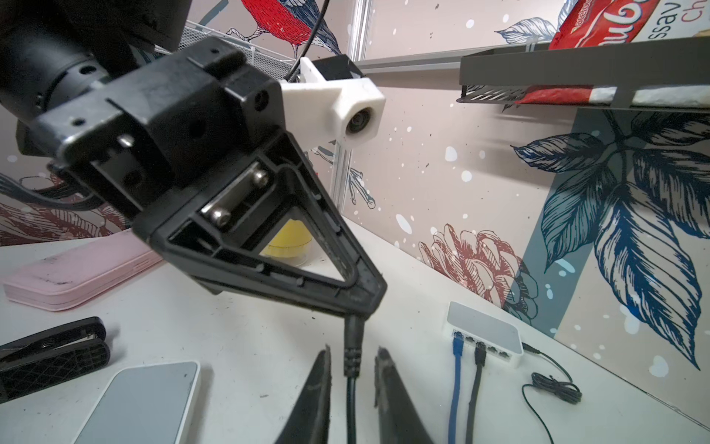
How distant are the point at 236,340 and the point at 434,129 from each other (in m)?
0.56

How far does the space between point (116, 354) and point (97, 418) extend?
0.09m

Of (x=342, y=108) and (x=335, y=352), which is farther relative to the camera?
(x=335, y=352)

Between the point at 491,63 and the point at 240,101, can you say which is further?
the point at 491,63

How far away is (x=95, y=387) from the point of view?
232mm

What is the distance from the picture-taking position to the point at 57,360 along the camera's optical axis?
0.23m

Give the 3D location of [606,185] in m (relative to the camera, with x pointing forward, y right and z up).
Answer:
(0.392, 0.397, 0.048)

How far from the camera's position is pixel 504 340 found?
0.35 m

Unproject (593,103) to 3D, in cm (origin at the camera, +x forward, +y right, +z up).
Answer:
(28.5, 27.4, 12.2)

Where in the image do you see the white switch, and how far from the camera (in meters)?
(484, 333), 0.360 meters

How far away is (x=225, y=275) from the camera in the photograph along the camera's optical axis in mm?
89

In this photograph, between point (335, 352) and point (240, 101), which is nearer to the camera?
point (240, 101)

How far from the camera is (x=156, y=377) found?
227 mm

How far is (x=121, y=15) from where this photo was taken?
4.26 inches

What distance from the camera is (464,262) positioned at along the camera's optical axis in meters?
0.56

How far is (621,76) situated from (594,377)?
360 mm

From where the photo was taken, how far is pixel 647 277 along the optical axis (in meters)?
0.36

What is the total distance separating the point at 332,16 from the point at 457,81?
385 millimetres

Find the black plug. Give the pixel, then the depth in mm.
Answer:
[354, 330], 96 mm
